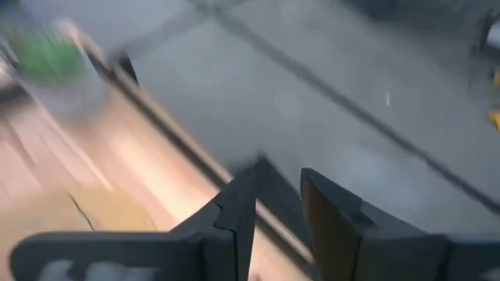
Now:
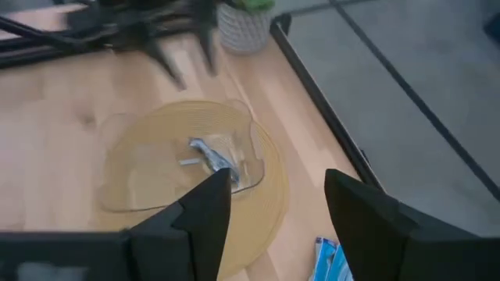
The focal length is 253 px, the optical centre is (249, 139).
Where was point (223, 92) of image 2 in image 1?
[67, 173]
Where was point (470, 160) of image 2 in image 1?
[368, 118]
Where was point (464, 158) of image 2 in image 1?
[363, 118]
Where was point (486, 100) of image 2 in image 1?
[363, 63]
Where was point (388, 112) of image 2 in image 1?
[290, 100]
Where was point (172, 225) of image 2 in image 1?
on the gripper
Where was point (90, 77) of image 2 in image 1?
out of view
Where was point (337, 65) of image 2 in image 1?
[231, 72]
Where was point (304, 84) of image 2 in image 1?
[160, 130]
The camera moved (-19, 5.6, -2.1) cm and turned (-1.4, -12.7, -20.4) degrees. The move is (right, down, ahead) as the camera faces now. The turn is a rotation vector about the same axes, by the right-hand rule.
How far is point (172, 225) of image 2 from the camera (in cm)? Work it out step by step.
Same point in image 1: it moves with the camera, so can't triangulate
Depth ≈ 6.1 cm
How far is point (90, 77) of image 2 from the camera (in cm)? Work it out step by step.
Same point in image 1: out of view, so can't triangulate
Depth ≈ 57.7 cm
